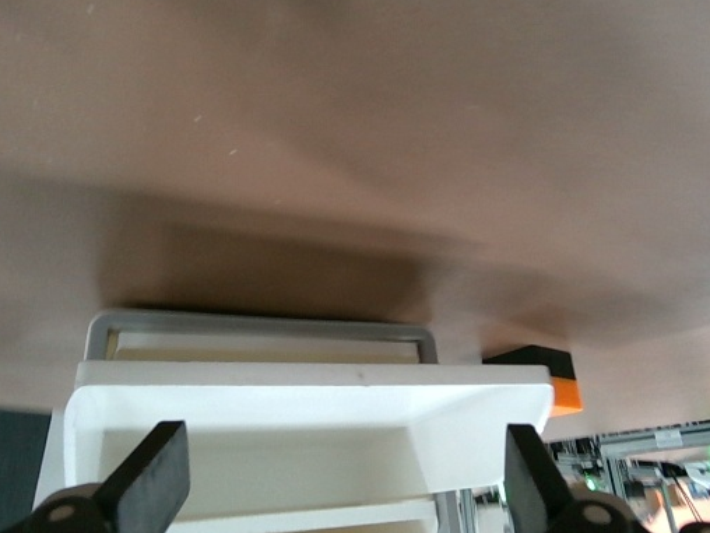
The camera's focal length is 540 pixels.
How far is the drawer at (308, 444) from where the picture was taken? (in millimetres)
Approx. 437mm
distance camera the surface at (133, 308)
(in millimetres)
Approx. 423mm
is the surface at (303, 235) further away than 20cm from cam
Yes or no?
Yes
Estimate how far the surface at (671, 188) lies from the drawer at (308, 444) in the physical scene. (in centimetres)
Approx. 31.8cm
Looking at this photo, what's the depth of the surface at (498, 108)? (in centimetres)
Approx. 22.3cm
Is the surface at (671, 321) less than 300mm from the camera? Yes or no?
No
